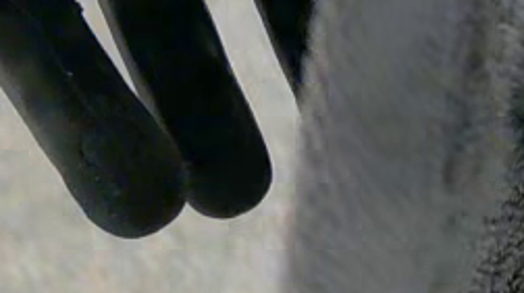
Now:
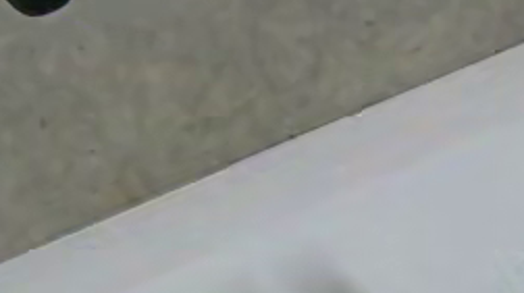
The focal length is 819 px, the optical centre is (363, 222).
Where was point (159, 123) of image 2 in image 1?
out of view
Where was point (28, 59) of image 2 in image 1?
out of view
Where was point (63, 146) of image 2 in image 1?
out of view
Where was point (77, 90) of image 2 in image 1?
out of view
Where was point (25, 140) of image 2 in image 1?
out of view
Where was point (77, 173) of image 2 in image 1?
out of view
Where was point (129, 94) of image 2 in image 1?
out of view
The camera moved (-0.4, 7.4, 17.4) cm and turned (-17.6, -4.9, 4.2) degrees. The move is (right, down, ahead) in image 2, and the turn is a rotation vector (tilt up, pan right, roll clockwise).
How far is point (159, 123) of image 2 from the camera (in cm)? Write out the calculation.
Match in image 1: out of view, so can't triangulate
Depth by eye: about 49.7 cm
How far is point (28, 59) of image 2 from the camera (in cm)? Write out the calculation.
Match in image 1: out of view, so can't triangulate
Depth by eye: about 46.7 cm
